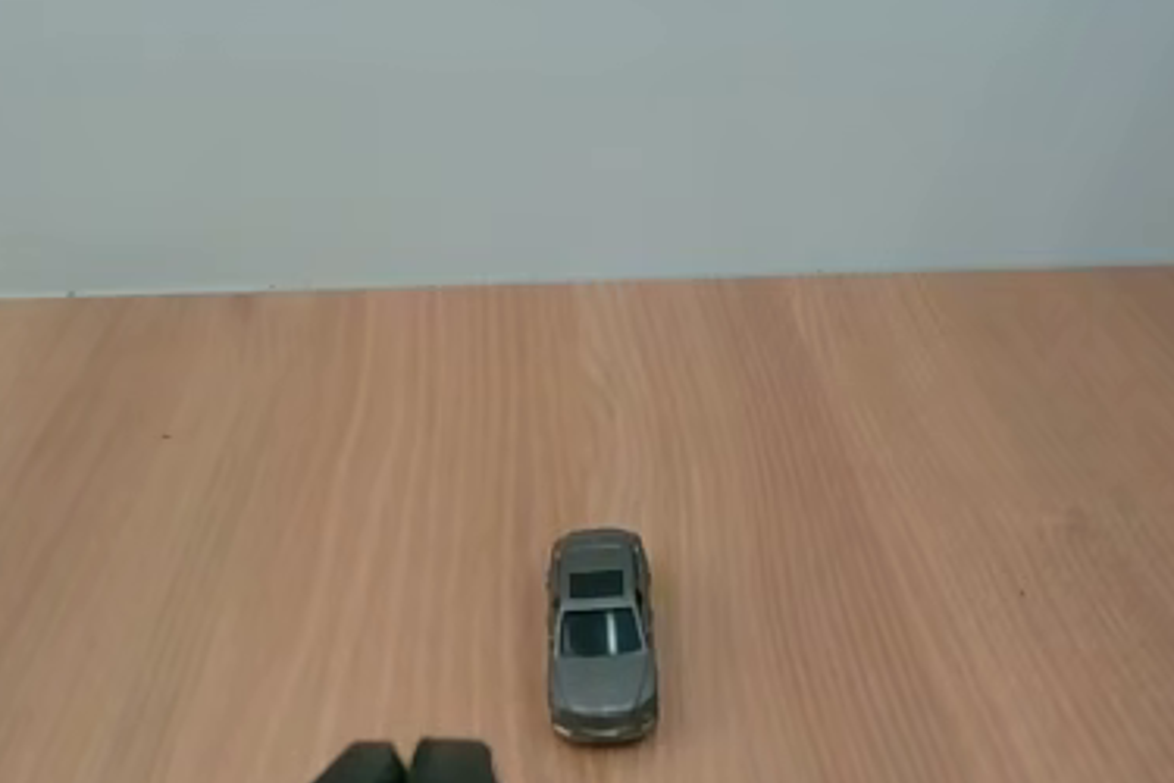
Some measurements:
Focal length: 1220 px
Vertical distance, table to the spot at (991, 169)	1.6 inches
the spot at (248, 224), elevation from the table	1.1 inches
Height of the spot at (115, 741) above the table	0.0 inches
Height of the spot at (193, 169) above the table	2.0 inches
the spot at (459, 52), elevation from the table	3.6 inches
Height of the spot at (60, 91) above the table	3.2 inches
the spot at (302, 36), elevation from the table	3.9 inches
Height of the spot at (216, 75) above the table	3.4 inches
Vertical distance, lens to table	8.7 inches
